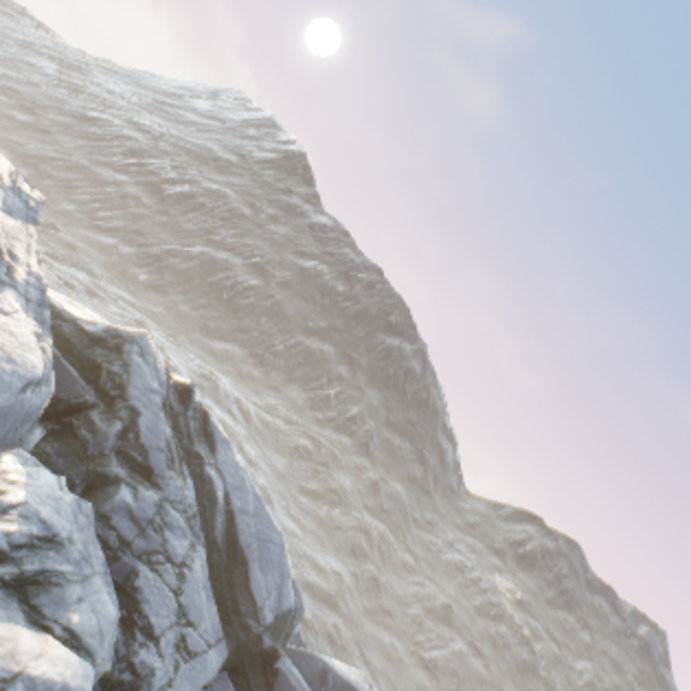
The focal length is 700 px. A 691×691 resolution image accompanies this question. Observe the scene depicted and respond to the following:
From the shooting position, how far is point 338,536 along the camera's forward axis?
71857mm

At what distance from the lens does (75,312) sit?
2572cm

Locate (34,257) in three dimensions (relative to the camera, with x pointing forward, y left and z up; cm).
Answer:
(1980, 900, 261)

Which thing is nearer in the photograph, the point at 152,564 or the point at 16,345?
the point at 16,345

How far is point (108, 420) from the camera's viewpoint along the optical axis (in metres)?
22.8

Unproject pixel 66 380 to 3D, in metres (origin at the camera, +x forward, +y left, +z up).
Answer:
(22.45, 8.90, -0.98)

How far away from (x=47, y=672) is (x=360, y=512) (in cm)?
6891

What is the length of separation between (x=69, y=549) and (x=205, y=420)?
990 centimetres

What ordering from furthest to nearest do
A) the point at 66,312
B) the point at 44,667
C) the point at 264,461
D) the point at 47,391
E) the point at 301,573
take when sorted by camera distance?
the point at 264,461 > the point at 301,573 > the point at 66,312 > the point at 47,391 > the point at 44,667

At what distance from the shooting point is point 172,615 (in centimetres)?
2109

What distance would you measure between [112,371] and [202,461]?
4.58 m

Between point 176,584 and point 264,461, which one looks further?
point 264,461

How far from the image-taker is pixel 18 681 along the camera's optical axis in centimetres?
1341

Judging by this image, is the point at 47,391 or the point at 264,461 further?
the point at 264,461

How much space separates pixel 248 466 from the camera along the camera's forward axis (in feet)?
203

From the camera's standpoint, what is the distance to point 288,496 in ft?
227

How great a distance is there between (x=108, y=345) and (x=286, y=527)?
40.0 meters

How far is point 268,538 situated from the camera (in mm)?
27742

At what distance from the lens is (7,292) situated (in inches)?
700

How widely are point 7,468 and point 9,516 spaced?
1516 millimetres

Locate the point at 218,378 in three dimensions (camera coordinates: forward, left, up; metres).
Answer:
(75.02, 13.65, -2.99)

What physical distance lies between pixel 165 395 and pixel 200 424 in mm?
2113

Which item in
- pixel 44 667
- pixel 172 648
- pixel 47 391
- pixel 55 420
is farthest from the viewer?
pixel 55 420
